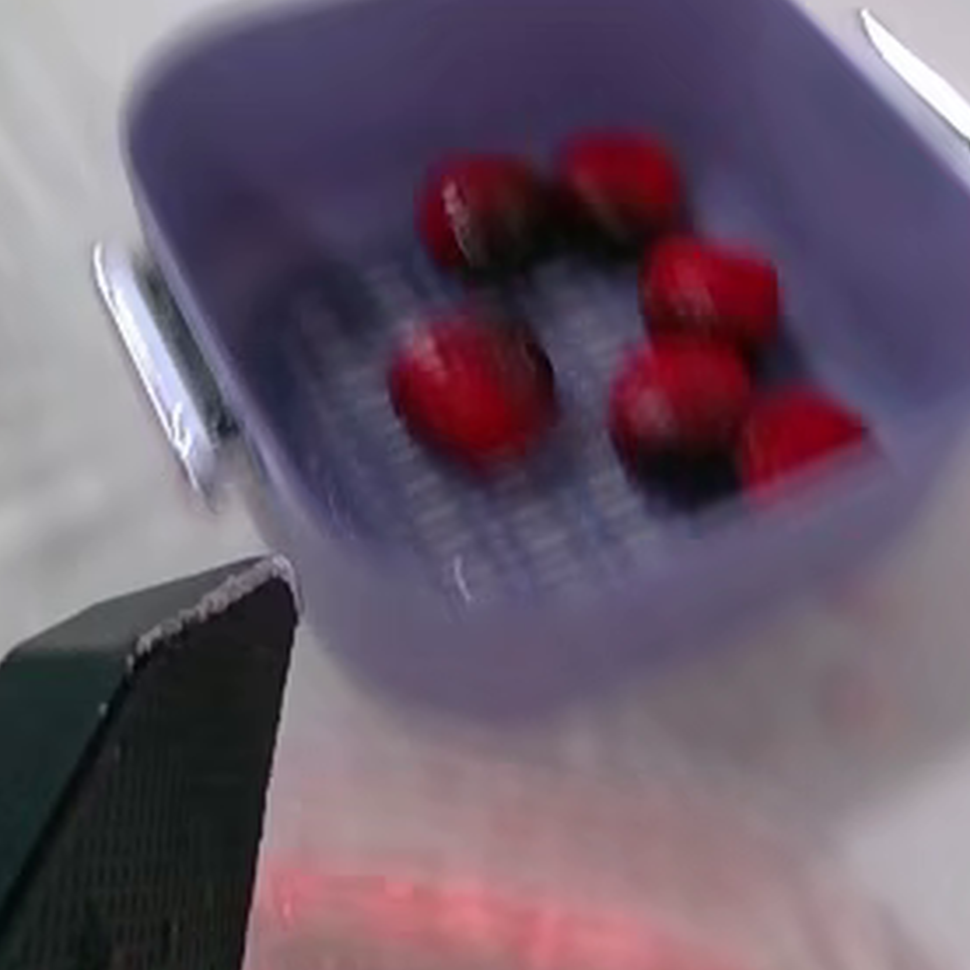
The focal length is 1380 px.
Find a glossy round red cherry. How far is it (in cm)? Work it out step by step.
Pixel: (470, 376)
Edge pixels: (449, 316), (498, 465)
Apparent span = √((498 − 449)² + (465 − 316)²) = 157 px
Real span ≈ 3.4 cm
Distance = focal length × real span ÷ apparent span = 1380 × 3.4 ÷ 157 = 29.9 cm
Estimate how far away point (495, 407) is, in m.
0.283
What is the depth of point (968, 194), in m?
0.273
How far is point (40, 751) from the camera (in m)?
0.066
